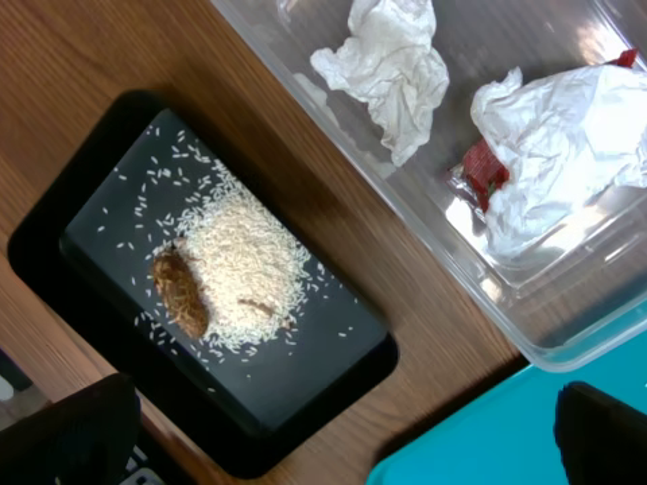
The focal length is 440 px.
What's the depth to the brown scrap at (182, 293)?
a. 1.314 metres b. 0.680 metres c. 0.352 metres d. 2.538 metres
c.
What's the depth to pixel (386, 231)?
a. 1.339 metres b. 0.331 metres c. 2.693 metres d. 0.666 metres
b.
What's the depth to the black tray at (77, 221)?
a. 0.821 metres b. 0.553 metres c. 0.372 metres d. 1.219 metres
c.
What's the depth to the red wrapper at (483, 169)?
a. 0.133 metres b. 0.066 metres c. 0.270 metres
c.
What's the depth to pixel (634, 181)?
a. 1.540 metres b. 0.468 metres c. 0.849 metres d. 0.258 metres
d.
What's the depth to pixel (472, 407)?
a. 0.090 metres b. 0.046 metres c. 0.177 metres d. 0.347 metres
d.
